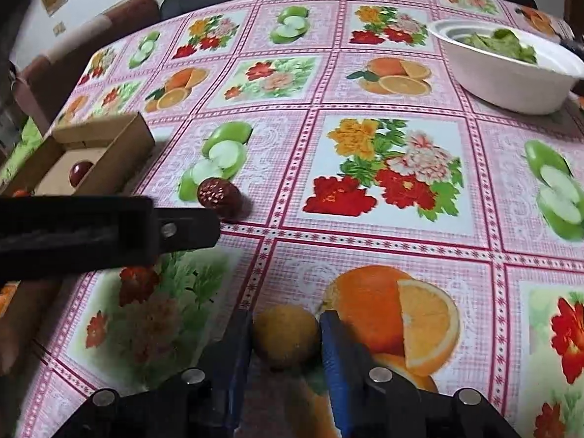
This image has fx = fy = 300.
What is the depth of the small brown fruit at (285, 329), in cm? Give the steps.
True size ~ 2.6 cm
Edge pixels: (283, 303), (290, 367)
Size in pixels = sqrt((290 - 283)**2 + (367 - 303)**2) = 64 px
Distance from the camera = focal length * true size / size in pixels = 300 * 2.6 / 64 = 12.2 cm
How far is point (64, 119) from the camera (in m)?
0.38
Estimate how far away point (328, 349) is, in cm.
9.7
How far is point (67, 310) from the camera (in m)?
0.17
